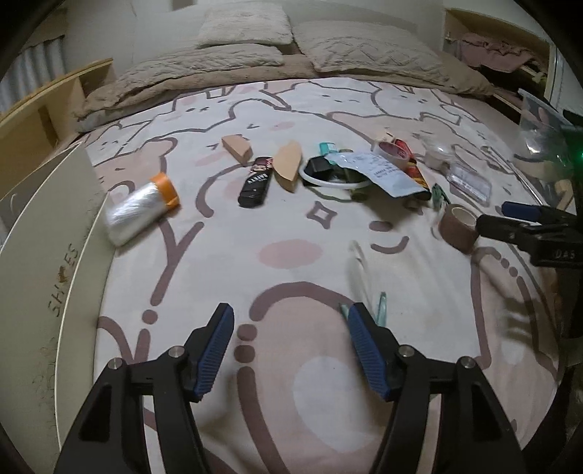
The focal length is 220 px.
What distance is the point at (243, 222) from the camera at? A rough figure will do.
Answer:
About 20 cm.
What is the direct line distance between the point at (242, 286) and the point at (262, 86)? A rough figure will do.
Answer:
About 57 cm.
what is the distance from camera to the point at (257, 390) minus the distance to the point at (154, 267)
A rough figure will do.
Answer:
About -6 cm.
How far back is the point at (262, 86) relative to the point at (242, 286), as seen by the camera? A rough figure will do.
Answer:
About 33 cm.
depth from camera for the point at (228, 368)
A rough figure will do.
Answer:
About 12 cm.
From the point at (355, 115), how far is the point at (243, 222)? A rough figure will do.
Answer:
About 34 cm.
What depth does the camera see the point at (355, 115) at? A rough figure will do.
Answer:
About 37 cm.
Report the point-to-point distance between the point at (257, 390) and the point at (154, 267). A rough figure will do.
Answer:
About 13 cm.
